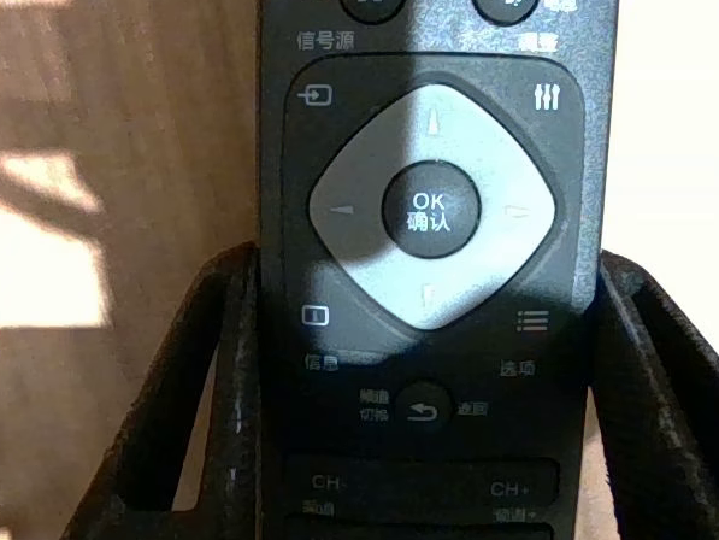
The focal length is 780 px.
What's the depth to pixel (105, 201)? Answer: 13.9 centimeters
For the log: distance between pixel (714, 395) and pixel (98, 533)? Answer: 6.1 centimeters
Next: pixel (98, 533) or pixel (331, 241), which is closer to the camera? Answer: pixel (98, 533)
